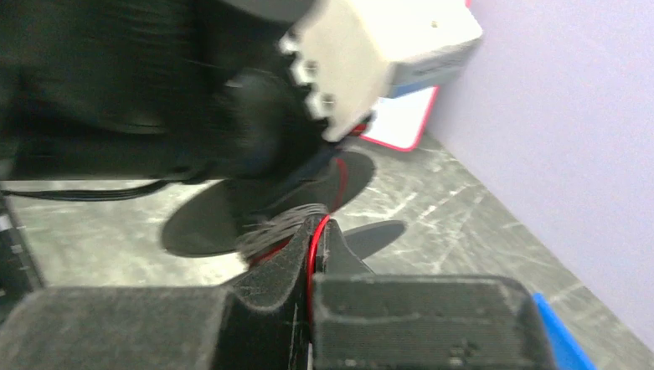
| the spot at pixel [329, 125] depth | 164 millimetres |
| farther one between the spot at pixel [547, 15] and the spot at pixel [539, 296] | the spot at pixel [547, 15] |
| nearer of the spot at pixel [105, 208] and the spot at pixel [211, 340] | the spot at pixel [211, 340] |
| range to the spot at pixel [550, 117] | 614 millimetres |
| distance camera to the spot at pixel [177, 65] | 91 millimetres |
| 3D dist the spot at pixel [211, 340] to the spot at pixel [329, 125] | 139 millimetres |
